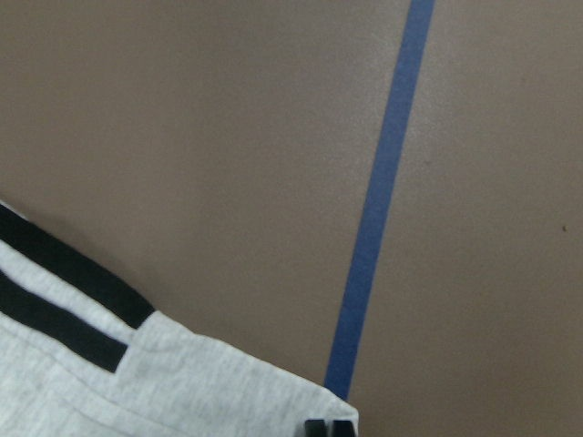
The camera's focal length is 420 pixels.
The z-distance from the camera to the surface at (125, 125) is 17.4 centimetres.
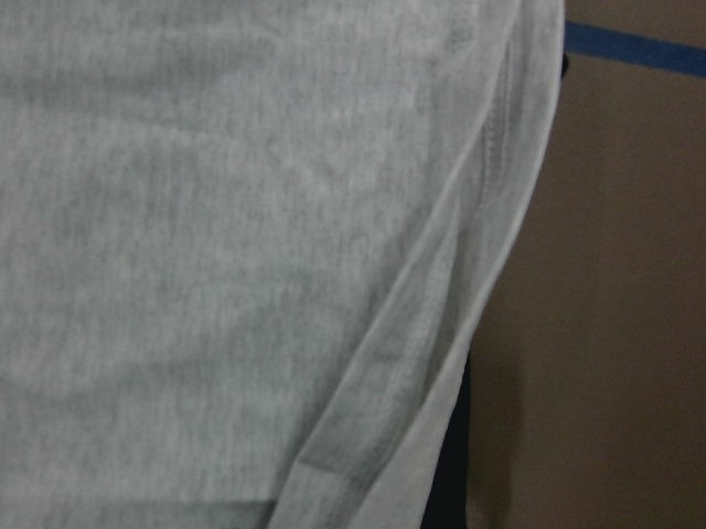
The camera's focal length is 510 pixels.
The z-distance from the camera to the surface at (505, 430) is 15.7 centimetres.
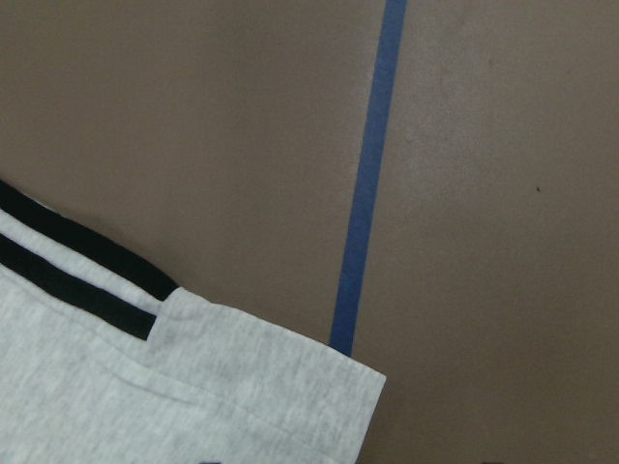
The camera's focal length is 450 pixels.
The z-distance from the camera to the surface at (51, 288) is 19.8 centimetres.
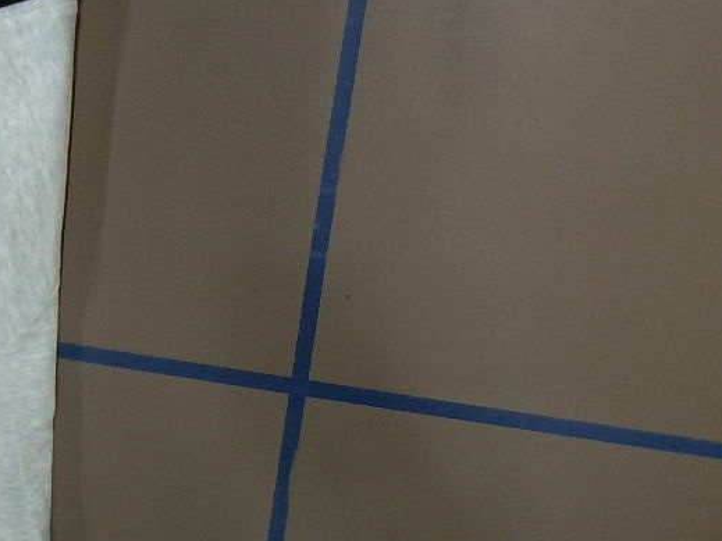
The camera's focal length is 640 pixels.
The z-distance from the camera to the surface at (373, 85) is 35.7 centimetres.
